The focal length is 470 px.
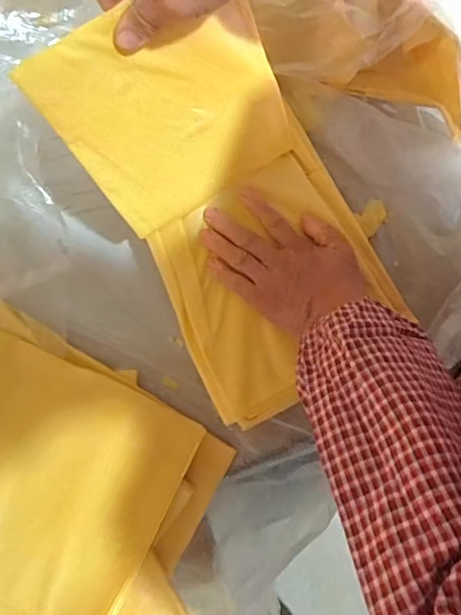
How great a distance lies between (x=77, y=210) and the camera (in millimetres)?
529

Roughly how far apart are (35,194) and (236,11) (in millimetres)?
224

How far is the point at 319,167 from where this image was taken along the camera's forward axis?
0.47m

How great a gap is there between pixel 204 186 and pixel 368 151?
0.18m

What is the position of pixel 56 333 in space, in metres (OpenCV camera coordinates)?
(-0.169, 0.022, 0.487)

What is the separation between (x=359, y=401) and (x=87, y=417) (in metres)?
0.26

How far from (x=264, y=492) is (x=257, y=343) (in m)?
0.23

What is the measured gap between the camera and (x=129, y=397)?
0.45 metres

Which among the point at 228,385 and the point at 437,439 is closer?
the point at 437,439

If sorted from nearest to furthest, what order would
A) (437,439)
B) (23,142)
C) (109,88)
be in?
(437,439)
(109,88)
(23,142)

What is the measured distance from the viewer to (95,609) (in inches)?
15.82

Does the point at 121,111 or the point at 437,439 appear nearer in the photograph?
the point at 437,439

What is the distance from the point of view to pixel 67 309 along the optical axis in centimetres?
49.0

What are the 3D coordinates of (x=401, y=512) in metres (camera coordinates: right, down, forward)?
(0.087, 0.103, 0.248)

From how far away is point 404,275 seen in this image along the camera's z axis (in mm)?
467

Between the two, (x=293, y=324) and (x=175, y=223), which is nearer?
(x=293, y=324)

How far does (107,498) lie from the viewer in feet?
1.39

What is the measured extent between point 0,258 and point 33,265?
0.03 m

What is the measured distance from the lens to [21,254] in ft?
1.56

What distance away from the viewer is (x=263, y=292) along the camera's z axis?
0.41m

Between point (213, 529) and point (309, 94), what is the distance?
1.534ft

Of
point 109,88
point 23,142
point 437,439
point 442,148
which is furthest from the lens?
point 442,148

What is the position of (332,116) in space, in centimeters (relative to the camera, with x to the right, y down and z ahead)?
(11.1, -20.6, 48.0)
